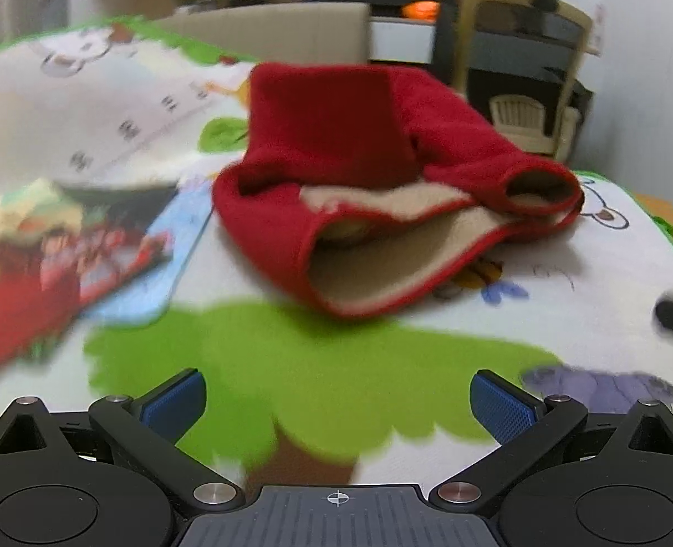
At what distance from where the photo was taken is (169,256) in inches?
12.28

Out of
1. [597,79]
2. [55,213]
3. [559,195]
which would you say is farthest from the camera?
[597,79]

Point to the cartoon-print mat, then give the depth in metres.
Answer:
(308,355), 0.224 metres

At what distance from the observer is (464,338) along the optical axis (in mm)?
238

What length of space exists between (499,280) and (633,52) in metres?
1.329

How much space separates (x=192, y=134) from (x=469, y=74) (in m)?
0.878

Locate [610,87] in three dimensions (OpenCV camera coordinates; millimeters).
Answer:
(1018, -692, 1186)

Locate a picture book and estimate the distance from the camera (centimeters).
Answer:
(30, 267), 27.4 centimeters

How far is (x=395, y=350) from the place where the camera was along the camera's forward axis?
0.229 m

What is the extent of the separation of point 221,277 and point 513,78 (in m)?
1.195

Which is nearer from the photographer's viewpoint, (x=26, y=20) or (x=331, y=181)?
(x=331, y=181)

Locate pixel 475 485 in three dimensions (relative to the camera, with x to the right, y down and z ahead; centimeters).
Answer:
(2.4, 3.6, 6.2)

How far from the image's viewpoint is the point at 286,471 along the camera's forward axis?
160 mm

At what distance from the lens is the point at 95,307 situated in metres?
0.251

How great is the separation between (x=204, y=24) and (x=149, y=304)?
5.101ft

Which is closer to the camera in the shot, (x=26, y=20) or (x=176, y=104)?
(x=176, y=104)

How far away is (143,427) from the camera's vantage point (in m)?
0.079

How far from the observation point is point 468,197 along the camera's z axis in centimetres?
30.1

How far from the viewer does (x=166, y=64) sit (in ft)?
2.201
